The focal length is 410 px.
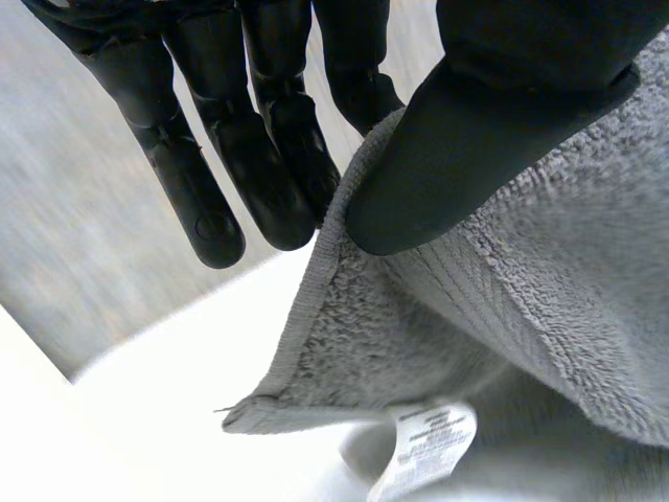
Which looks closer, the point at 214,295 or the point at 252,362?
the point at 252,362

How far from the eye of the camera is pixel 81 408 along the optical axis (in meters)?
0.518

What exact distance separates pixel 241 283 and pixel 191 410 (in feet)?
0.848

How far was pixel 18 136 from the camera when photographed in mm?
523

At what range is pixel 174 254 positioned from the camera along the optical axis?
0.628 metres

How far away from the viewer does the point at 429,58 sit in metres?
0.702

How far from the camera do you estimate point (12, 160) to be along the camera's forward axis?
20.74 inches

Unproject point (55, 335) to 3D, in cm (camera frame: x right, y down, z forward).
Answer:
(-40.8, 11.8, 59.3)

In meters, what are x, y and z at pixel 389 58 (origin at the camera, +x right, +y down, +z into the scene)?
(0.089, -0.325, 0.675)

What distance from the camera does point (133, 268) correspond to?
611mm

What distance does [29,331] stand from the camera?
0.578m

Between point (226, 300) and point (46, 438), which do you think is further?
point (226, 300)

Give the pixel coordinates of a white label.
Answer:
(423,445)

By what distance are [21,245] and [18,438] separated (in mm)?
254

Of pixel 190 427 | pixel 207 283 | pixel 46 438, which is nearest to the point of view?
pixel 190 427

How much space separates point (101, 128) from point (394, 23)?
0.475 metres

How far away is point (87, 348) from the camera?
2.011 ft

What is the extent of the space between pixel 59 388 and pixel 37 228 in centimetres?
22.2
